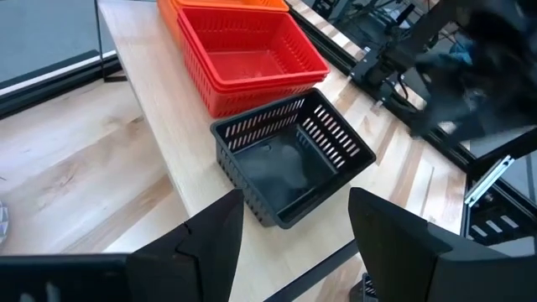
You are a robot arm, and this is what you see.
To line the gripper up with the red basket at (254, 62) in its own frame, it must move 5cm up.
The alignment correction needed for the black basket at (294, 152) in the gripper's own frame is 2cm right and 6cm down.
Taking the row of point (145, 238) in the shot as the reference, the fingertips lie above it.
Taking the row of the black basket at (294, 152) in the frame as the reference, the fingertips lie below it.
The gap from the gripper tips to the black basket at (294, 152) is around 23cm.
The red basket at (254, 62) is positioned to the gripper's left.
